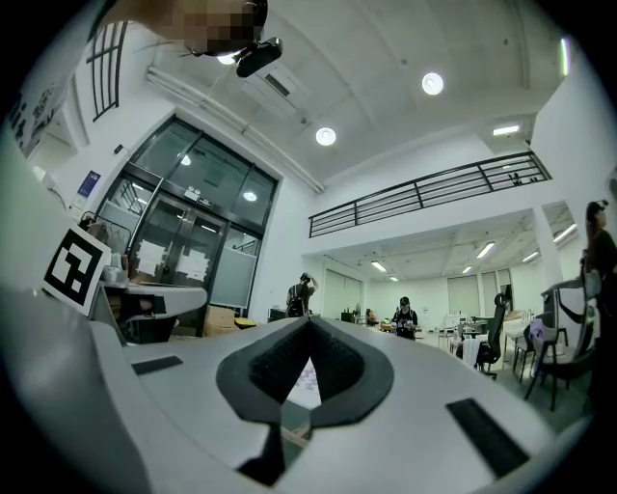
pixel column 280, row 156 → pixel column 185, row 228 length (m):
3.27
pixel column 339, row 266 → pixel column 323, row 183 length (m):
3.30
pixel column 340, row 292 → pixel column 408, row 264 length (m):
2.80
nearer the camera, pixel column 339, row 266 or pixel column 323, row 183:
pixel column 323, row 183
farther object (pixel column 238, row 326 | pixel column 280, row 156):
pixel column 280, row 156
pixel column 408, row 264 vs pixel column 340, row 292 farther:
pixel column 340, row 292
